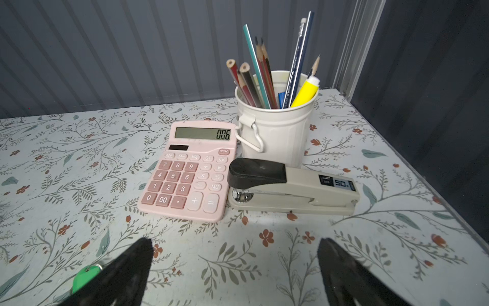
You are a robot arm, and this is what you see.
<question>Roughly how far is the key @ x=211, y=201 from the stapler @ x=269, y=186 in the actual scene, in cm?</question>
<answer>7.5 cm</answer>
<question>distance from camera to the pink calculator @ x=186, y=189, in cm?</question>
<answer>22.9 cm</answer>
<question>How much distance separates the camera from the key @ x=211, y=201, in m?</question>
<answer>0.215 m</answer>
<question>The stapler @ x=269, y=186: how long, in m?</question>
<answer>0.142 m</answer>
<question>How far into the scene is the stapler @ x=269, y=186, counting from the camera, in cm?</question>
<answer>19.1 cm</answer>
